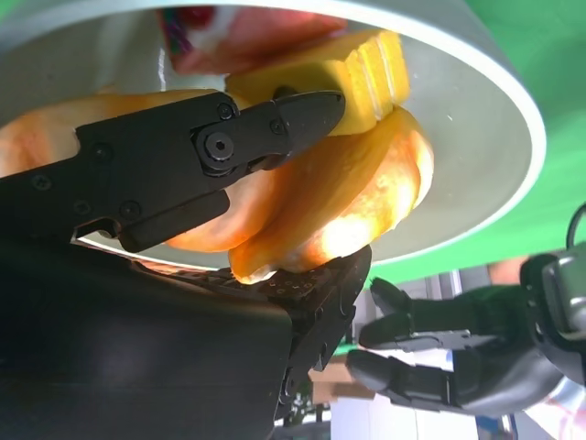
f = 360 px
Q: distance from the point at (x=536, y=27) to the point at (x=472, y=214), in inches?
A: 3.9
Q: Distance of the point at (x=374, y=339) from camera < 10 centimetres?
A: no
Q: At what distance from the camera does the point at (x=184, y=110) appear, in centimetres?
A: 7.5
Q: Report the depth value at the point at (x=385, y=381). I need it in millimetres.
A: 246
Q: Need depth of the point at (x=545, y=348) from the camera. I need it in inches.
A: 7.4
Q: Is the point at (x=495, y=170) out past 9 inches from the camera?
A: no
